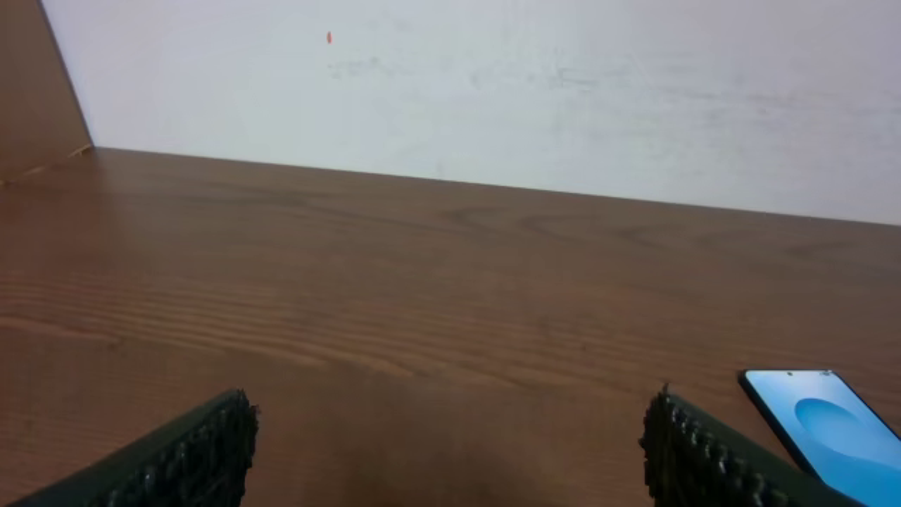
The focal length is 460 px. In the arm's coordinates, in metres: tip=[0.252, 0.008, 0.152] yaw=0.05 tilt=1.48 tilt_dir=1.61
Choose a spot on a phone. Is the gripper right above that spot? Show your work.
Phone: at (839, 442)
Where the gripper would land: below the image
Offset right in the image: about 0.256 m
Offset up in the image: about 0.118 m
Image right, in the arm's axes = (cos(yaw), sin(yaw)) = (cos(0.05), sin(0.05)) = (0.999, 0.050)
Image up, in the arm's axes = (-sin(yaw), cos(yaw)) = (-0.050, 0.999)
Move = offset right * image right + offset up * image up = 0.256 * (0.999, 0.050) + 0.118 * (-0.050, 0.999) = (0.250, 0.131) m
Target = tip + move = (0.252, 0.008) + (0.250, 0.131) = (0.502, 0.139) m
Distance to move = sqrt(0.250^2 + 0.131^2) = 0.282 m
Lined up (within 0.02 m)? 0.282 >= 0.02, so no
